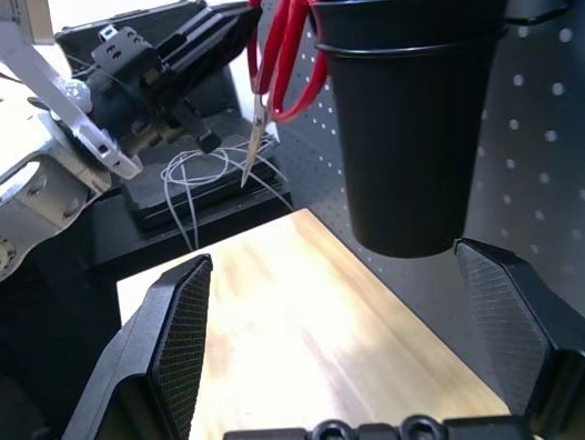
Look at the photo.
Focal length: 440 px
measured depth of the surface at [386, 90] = 0.198 meters.
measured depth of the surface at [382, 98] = 0.201 meters.
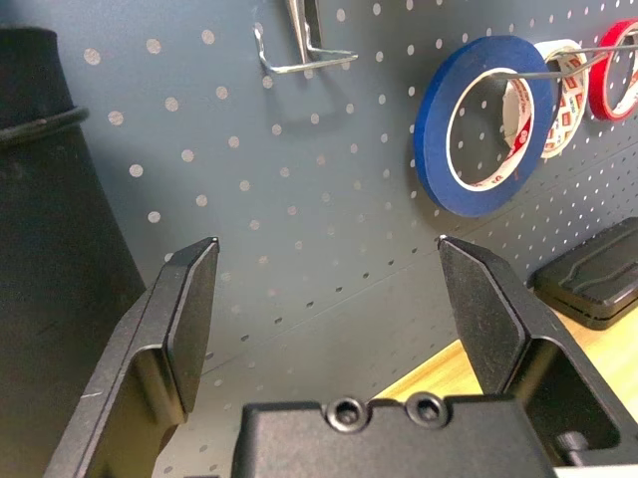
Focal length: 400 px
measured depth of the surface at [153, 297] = 0.090 meters.
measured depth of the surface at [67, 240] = 0.100 meters.
